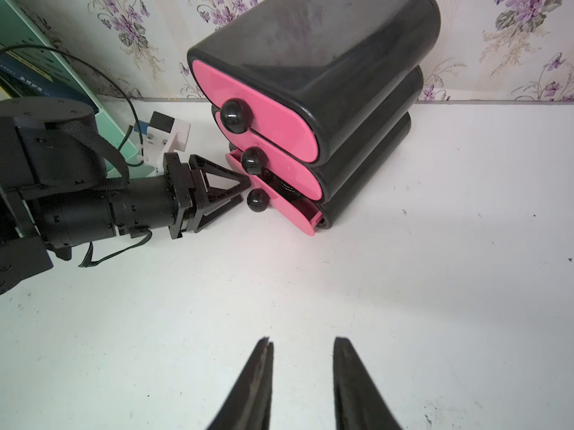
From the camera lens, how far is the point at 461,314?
0.254m

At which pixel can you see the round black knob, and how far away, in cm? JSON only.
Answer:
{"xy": [257, 201], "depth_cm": 33.1}

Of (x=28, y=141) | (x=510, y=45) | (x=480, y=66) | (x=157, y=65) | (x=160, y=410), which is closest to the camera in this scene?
(x=28, y=141)

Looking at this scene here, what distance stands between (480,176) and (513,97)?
8.04 inches

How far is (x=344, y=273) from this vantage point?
297mm

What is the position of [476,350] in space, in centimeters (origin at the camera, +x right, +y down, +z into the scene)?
(19.2, 12.9, 23.6)

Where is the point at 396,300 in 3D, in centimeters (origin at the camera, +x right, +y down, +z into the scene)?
(12.6, 9.2, 27.1)

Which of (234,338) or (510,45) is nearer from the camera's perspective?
(234,338)

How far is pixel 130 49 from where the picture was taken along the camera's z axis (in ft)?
1.653

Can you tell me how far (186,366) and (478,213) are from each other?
1.302ft

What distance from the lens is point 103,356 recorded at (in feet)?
0.985

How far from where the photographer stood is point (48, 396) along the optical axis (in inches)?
11.40

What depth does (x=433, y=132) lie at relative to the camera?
1.244 ft

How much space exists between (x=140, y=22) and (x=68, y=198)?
400 millimetres

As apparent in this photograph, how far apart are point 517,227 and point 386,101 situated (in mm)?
221

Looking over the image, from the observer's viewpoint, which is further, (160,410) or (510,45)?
(510,45)

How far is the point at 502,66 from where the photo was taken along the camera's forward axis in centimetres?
37.5

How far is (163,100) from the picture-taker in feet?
1.881
